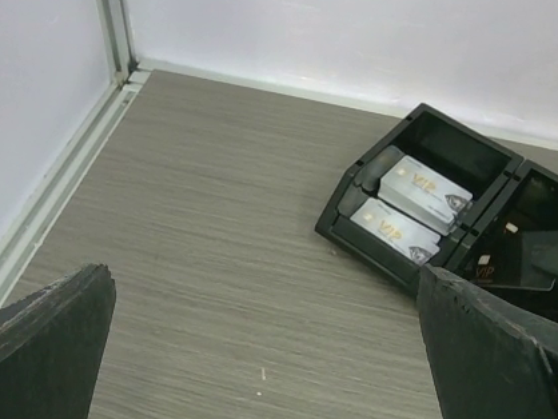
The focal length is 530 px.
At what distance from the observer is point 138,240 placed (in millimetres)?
520

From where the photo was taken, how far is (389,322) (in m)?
0.479

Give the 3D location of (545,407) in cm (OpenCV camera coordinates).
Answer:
(4.2, 3.1, 8.2)

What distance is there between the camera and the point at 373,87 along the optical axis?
68.2cm

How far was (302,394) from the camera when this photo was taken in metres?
0.431

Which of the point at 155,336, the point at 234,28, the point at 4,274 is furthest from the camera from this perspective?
the point at 234,28

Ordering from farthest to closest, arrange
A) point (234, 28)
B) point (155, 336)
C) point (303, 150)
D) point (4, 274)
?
1. point (234, 28)
2. point (303, 150)
3. point (4, 274)
4. point (155, 336)

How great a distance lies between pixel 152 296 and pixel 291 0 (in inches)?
14.92

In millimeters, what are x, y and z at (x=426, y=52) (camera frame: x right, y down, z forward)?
(177, -188, 630)

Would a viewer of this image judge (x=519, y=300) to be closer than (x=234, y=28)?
Yes

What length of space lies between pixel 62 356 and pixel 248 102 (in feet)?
1.890

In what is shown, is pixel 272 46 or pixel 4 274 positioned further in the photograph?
pixel 272 46

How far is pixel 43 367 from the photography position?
0.103 metres

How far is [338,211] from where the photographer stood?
497 millimetres

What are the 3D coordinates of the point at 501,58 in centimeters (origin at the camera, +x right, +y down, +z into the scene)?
(26.0, -17.8, 61.5)

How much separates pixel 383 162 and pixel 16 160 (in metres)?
0.385

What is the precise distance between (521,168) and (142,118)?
42.5 cm

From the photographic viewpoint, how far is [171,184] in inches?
22.39

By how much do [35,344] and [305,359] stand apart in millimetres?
373

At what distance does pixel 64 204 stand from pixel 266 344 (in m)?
0.260

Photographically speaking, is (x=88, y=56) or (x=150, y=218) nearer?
(x=150, y=218)

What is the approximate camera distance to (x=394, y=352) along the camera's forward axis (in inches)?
18.09

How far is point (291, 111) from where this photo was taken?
0.657 metres
